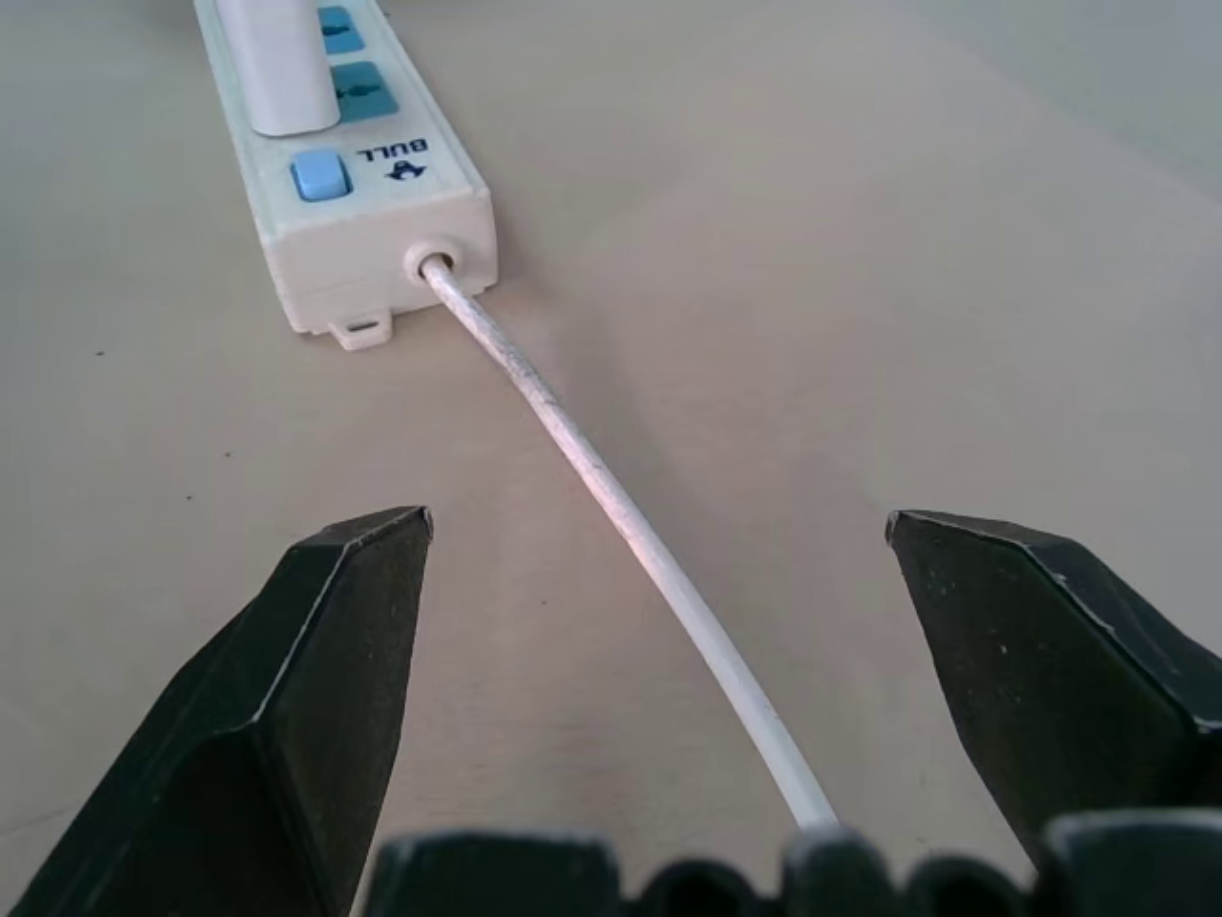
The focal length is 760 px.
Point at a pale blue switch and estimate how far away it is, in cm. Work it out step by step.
Position in the image: (319, 172)
Opposite edges: (295, 183), (342, 167)
Span in the image = sqrt((342 - 295)**2 + (183 - 167)**2) = 50 px
Actual span ~ 1.2 cm
Distance from the camera = focal length * actual span / span in the image = 760 * 1.2 / 50 = 18.2 cm
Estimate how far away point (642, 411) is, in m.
0.203
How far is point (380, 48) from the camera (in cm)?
23.6
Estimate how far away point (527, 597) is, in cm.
15.6
